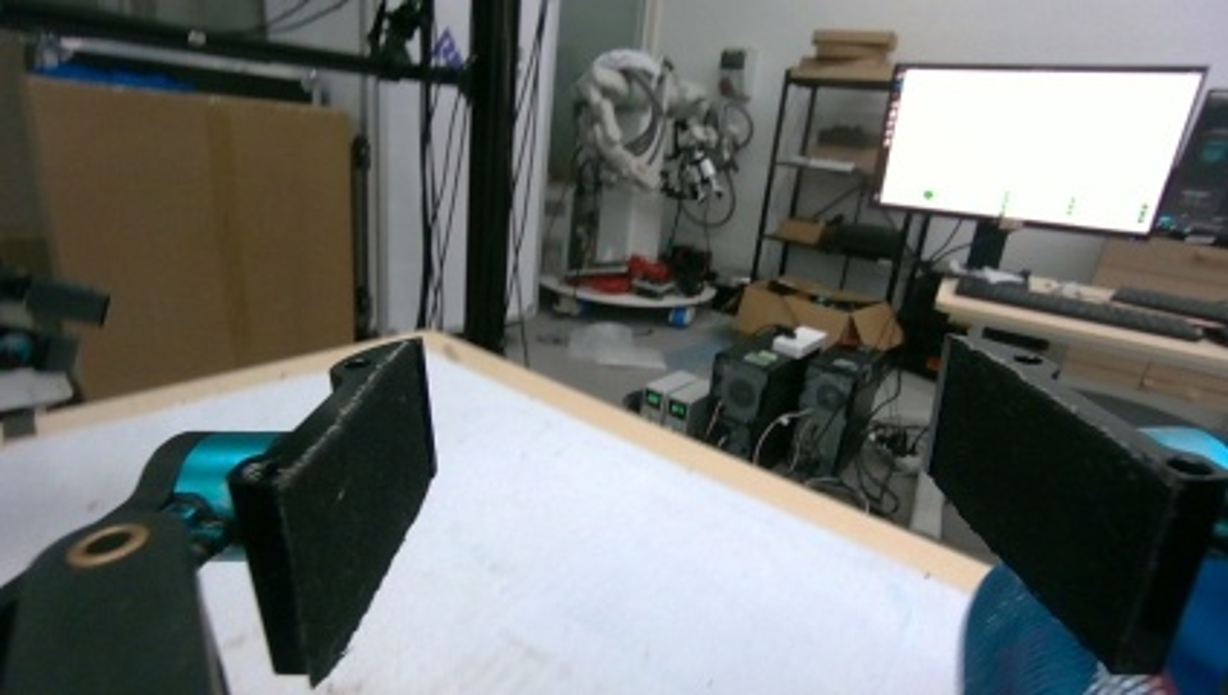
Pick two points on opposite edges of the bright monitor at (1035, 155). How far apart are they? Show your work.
True size: about 34.9 cm
Edges: (1028, 221), (1045, 68)
Size in pixels = sqrt((1045 - 1028)^2 + (221 - 68)^2) = 154 px
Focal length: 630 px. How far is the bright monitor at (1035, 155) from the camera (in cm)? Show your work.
Depth = focal length * true size / size in pixels = 630 * 34.9 / 154 = 142.8 cm
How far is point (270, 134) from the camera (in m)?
1.803
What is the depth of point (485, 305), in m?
1.619
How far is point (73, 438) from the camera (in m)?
0.515
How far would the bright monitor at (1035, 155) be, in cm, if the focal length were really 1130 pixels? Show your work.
Depth = focal length * true size / size in pixels = 1130 * 34.9 / 154 = 256.1 cm
